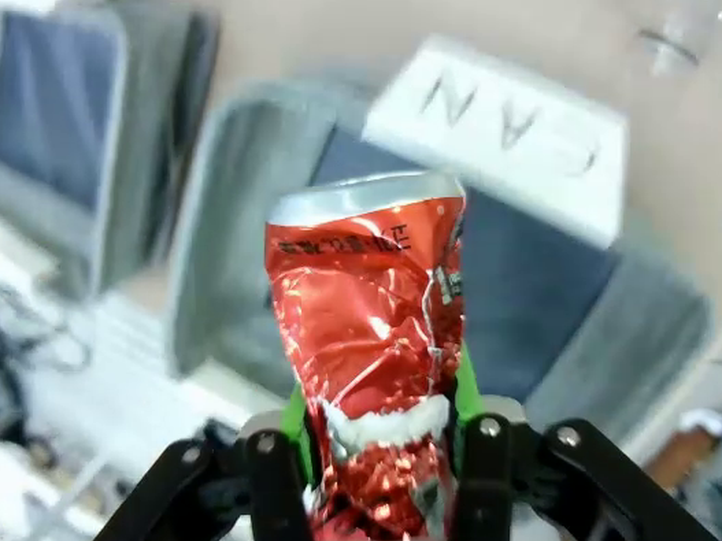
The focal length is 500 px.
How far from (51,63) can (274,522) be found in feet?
1.300

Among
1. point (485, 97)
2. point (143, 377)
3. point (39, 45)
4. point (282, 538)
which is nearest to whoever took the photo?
point (282, 538)

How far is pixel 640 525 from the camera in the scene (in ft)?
0.237

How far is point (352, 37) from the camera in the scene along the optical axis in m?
0.290

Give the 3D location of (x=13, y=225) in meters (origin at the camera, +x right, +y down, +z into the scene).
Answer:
(-0.293, -0.038, 0.349)

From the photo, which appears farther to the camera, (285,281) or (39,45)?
(39,45)

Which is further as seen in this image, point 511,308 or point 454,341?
point 511,308

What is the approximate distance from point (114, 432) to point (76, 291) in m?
0.439

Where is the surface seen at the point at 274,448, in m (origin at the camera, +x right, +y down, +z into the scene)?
(-0.018, 0.038, 0.101)

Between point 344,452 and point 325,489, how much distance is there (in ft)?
0.038

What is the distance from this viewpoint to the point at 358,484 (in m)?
0.116

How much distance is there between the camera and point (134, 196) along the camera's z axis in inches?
11.24

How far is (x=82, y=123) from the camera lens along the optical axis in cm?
33.9

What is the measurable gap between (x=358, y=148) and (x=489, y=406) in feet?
0.659

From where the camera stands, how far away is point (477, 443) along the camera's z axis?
0.321ft

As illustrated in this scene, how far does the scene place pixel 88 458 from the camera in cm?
73.1

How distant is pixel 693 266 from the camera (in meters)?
0.270

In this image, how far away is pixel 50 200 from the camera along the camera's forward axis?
371 mm

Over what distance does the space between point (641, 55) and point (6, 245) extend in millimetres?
464

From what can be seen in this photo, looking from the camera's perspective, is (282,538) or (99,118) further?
(99,118)

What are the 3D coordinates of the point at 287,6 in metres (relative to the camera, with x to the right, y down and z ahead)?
(-0.048, -0.173, 0.293)

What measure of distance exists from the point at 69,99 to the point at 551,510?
40.6 centimetres

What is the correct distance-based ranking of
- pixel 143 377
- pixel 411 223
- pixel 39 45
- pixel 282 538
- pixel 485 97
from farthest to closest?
pixel 143 377 → pixel 39 45 → pixel 485 97 → pixel 411 223 → pixel 282 538
